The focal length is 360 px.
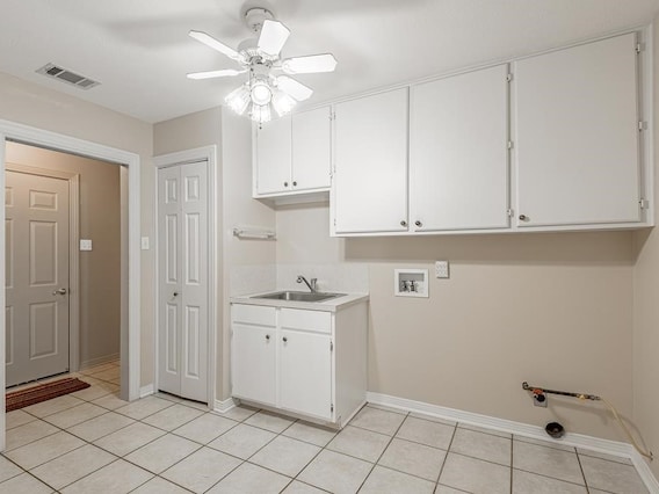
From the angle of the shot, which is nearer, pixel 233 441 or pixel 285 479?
pixel 285 479

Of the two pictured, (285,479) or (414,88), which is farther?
(414,88)

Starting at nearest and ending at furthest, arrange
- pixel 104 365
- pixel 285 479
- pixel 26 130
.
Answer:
1. pixel 285 479
2. pixel 26 130
3. pixel 104 365

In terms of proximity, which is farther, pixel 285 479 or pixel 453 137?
pixel 453 137

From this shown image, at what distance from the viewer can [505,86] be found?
7.67 ft

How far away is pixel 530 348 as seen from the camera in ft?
8.33

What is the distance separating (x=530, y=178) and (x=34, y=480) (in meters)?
3.38

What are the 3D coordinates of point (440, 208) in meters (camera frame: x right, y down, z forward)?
(0.76, -0.27, 2.51)

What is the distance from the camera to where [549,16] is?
1931 mm

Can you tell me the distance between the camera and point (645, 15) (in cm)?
194

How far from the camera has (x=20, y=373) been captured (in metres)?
3.39

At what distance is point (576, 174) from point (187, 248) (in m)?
2.87

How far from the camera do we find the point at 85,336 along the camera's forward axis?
392cm

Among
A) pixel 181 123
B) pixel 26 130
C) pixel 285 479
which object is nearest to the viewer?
pixel 285 479

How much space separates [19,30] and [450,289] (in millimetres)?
3142

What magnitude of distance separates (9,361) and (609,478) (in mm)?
4783

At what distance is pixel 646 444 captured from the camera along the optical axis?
6.90 feet

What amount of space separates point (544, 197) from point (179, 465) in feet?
8.93

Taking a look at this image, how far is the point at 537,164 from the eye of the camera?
2.25 meters

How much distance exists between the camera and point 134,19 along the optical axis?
6.02ft

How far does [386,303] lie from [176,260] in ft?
6.14

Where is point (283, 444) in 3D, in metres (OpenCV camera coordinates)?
(-0.31, 1.32, 2.40)

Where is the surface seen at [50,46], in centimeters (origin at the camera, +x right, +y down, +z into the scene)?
(-164, -118, 206)
